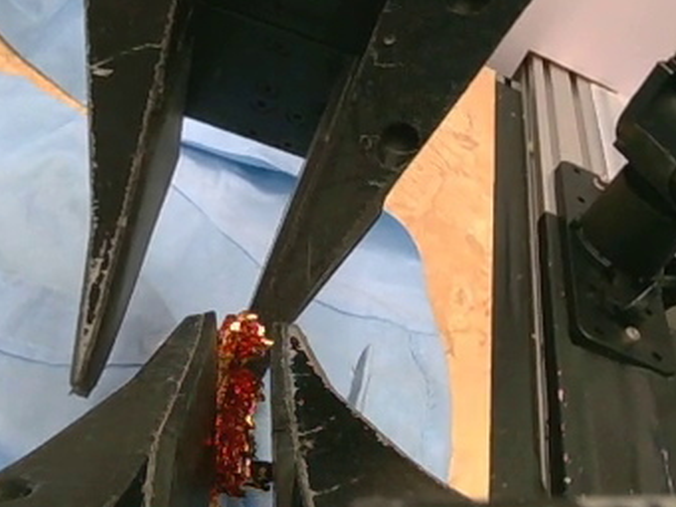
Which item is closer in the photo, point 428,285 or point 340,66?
point 340,66

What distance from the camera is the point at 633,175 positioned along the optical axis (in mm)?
511

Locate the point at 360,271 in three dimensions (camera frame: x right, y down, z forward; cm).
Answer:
(1.2, 1.0, 44.4)

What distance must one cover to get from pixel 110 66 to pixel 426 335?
309 mm

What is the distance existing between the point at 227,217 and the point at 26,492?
364 millimetres

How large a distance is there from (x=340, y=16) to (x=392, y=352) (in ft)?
0.889

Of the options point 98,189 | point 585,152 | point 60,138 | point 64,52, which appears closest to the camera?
point 98,189

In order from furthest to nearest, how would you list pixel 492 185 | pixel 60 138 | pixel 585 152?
pixel 585 152
pixel 492 185
pixel 60 138

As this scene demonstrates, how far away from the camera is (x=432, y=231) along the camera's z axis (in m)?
0.511

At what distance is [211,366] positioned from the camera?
128mm

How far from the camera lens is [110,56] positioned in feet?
0.474

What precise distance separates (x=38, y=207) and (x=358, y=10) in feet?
0.890

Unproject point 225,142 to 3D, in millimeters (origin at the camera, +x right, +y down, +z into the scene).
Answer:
(-68, -68, 465)

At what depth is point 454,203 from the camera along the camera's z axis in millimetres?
546

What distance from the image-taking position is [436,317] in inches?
17.94

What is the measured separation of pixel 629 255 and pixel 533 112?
222 mm

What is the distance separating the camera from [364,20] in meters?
0.159

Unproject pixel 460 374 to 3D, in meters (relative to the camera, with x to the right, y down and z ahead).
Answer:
(0.066, 0.065, 0.431)

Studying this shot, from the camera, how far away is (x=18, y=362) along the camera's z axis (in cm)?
31.6

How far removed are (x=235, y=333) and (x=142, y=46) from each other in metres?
0.058

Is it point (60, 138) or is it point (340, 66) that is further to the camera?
point (60, 138)

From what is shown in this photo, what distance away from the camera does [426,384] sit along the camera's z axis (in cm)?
40.4
